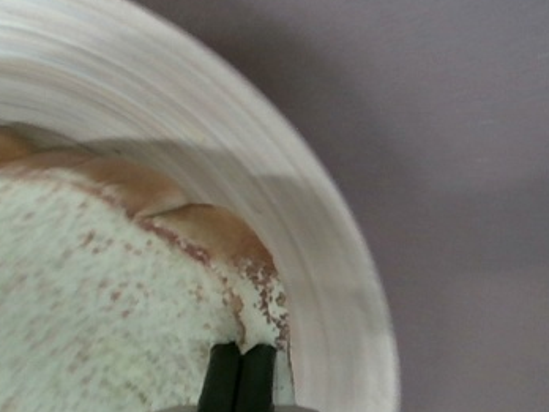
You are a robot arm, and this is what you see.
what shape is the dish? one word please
round

In this picture, how far from the camera is the bread at x=74, y=280?
Approx. 7.0in.

I need to know if the plate at x=295, y=234 is closer than 3in to the camera. (Y/N)
N.

in the picture how much farther away the spot at pixel x=431, y=87 is than the spot at pixel x=240, y=138
Approx. 1.1in.

How far away does the spot at pixel x=160, y=352 sit from the point where this was shot?
Approx. 6.8in.

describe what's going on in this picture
a pale, round dish with fine curved streaks sits on a plain greyish-purple surface. on it is something that looks like bread, with a brown crust edge and a whitish, speckled top. two dark gripper fingertips poke in from the bottom, right over the food.

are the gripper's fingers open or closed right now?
closed, or very nearly

